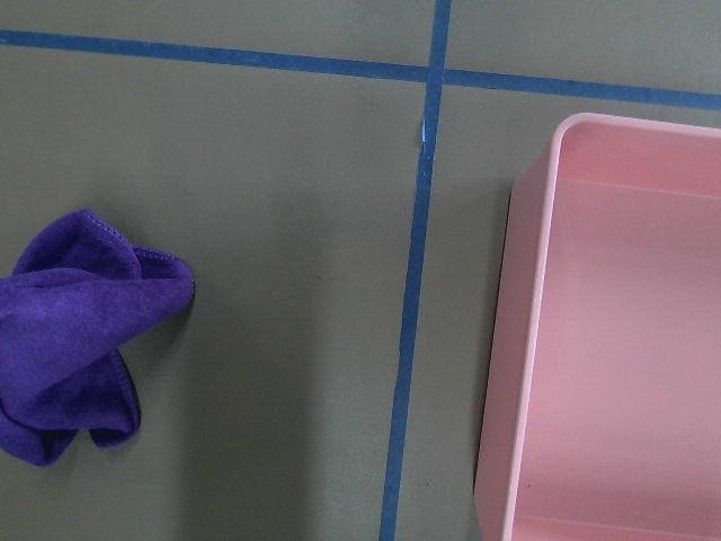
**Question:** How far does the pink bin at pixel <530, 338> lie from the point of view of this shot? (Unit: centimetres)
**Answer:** 24.2 centimetres.

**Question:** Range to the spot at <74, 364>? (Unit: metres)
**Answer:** 0.279 metres.

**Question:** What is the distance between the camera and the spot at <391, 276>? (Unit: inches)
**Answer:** 13.5 inches.

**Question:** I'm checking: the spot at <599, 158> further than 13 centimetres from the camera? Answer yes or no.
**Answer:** Yes.

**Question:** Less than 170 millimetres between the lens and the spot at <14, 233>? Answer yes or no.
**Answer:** No.

